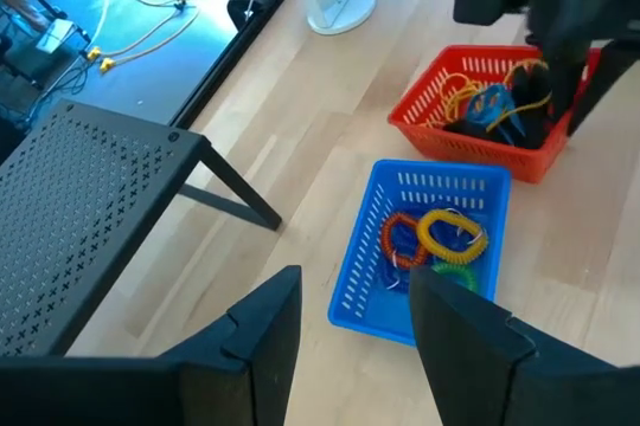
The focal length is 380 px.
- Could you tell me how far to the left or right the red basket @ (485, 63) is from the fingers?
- I'd say 154 millimeters right.
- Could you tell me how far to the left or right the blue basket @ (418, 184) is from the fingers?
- I'd say 81 millimeters right.
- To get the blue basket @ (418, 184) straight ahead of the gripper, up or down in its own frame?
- Move down.
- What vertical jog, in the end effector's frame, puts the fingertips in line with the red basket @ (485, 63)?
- 70 millimeters up.
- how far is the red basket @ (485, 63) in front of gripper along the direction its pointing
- That'd be 312 millimeters.
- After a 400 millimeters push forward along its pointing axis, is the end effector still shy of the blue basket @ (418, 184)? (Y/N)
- N
